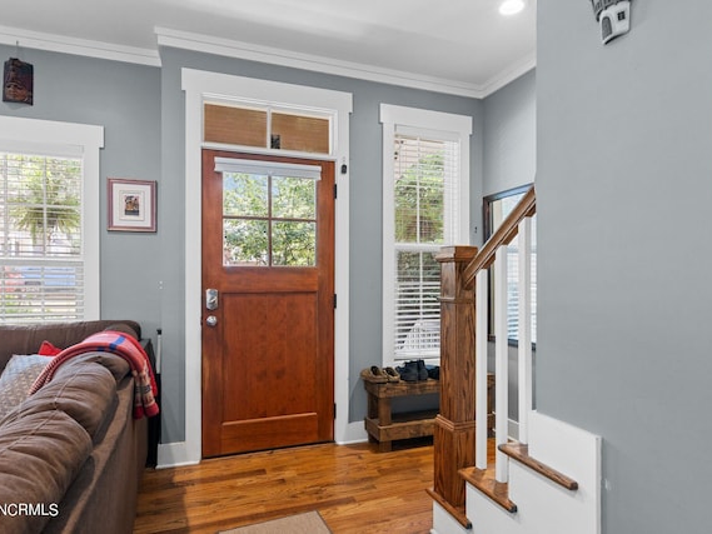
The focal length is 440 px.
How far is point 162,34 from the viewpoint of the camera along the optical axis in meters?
2.70

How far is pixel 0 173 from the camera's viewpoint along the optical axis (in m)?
2.73

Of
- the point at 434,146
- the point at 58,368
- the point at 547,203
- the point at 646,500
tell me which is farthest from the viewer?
the point at 434,146

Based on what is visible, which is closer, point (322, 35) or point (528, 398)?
point (528, 398)

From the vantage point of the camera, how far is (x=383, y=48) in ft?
9.78

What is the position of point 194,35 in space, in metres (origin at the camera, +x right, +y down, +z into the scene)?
(-1.03, -1.47, 2.76)

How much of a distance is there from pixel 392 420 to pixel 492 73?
270cm

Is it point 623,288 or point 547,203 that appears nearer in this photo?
point 623,288

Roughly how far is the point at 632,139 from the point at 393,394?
2230 millimetres

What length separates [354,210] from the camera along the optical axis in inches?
127

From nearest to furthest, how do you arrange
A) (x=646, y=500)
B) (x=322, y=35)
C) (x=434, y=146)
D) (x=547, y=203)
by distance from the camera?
(x=646, y=500), (x=547, y=203), (x=322, y=35), (x=434, y=146)

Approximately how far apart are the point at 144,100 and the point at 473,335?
269 cm

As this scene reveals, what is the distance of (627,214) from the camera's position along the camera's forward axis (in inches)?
46.7

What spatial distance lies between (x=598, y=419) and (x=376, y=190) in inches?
91.3

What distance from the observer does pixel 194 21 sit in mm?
2629

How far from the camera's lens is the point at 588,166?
4.28 ft

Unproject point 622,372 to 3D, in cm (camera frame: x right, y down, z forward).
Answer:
(72, 28, 119)

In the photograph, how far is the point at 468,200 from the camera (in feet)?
11.7

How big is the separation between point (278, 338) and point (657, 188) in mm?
2404

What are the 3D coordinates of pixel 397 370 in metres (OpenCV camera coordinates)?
(0.30, 0.76, 3.24)

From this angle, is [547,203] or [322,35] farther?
[322,35]

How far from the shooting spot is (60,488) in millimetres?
908

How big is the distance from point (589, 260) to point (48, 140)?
10.4ft
